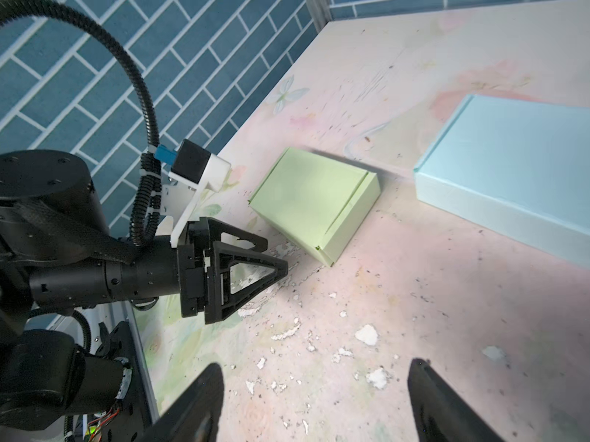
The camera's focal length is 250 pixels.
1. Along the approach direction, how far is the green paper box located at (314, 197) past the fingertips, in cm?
About 22.5 cm.
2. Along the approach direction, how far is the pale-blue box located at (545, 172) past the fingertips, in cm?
About 13.4 cm.
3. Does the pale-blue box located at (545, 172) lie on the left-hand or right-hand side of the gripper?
Right.
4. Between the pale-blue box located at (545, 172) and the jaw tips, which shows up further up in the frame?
The pale-blue box located at (545, 172).
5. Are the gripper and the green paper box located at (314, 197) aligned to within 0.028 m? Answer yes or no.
Yes.
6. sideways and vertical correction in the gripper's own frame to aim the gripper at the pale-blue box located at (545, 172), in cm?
Right 18.8 cm, up 3.8 cm.
